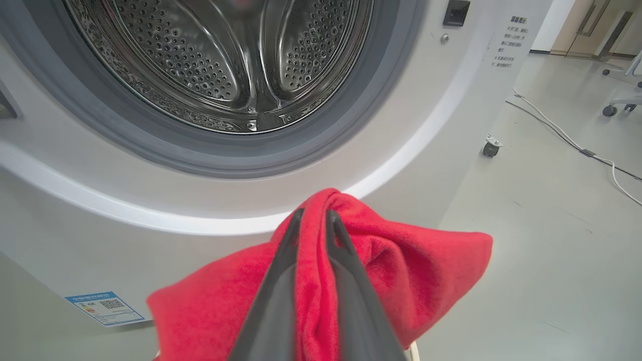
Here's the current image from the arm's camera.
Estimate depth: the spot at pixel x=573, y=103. approx. 140.6 cm
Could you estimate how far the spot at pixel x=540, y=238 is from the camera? approx. 59.0 cm
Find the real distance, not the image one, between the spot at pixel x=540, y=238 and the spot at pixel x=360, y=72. approx. 66.1 cm
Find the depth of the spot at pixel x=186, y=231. approx. 27.2 cm
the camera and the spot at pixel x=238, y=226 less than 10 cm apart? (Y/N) N
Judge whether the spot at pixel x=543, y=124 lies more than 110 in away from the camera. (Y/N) N
